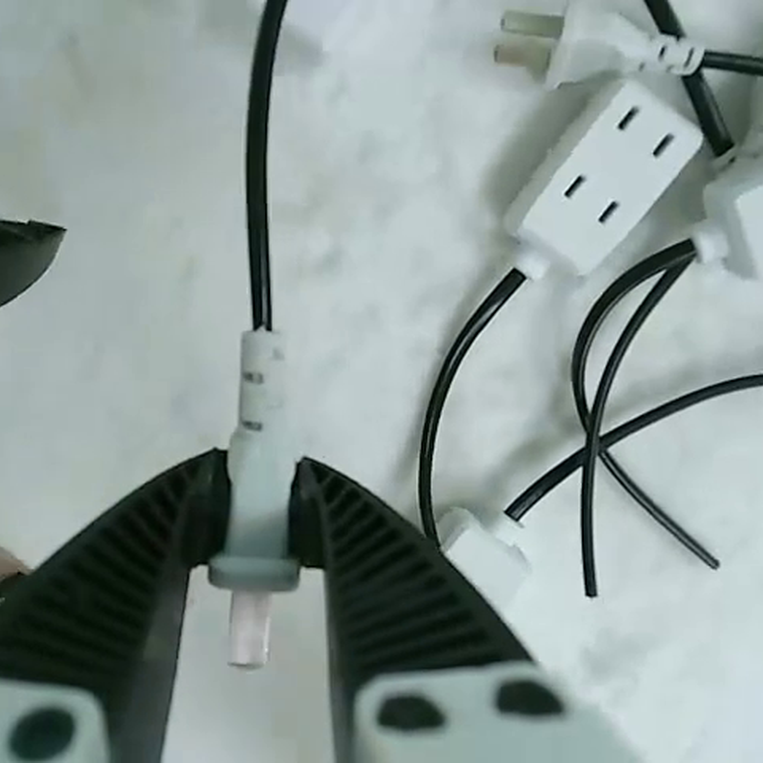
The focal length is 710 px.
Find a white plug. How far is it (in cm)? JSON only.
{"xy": [630, 143], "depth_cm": 19.1}
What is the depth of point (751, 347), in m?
0.22
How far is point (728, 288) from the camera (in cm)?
21.6
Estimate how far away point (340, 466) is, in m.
0.24
